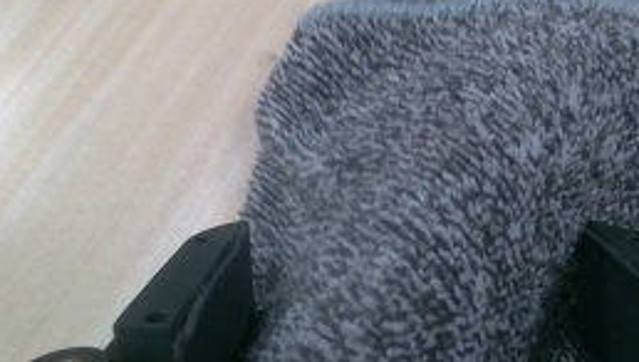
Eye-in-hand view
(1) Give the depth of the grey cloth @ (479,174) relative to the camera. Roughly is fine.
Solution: Roughly 8 cm from the viewpoint.
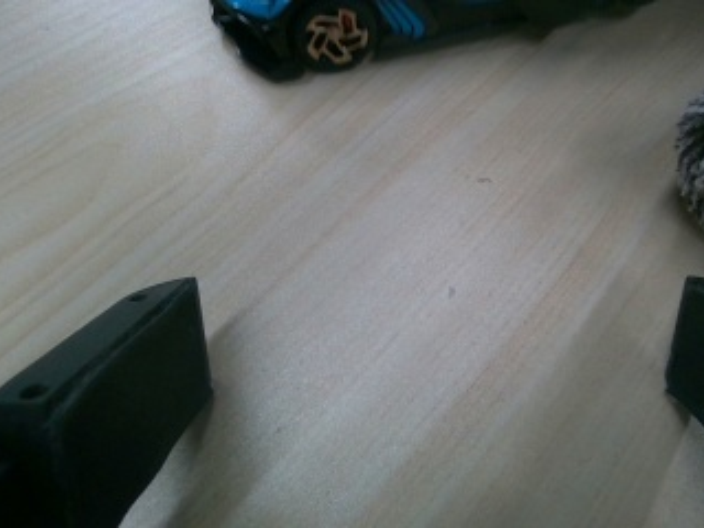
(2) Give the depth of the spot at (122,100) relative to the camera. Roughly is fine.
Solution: Roughly 14 cm from the viewpoint.
